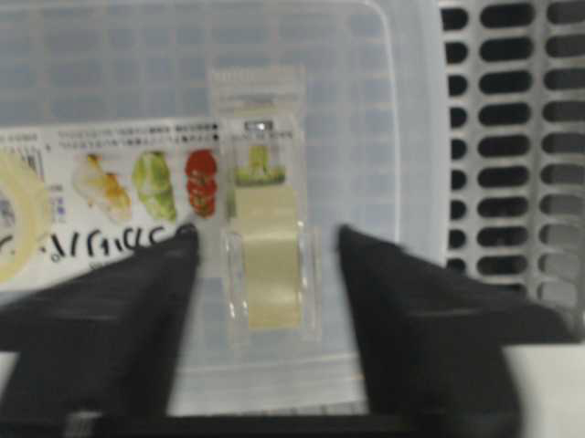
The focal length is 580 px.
1. Checking: how far is pixel x=279, y=100 from my camera right now? Answer in centimetres.
I'd say 18.6 centimeters.
2. Calculate the distance from pixel x=201, y=220 to pixel x=505, y=97. Answer in centimetres.
Close to 16.0 centimeters.
3. Tell me the distance between the camera and pixel x=193, y=134. Answer in centimetres.
Close to 18.9 centimeters.
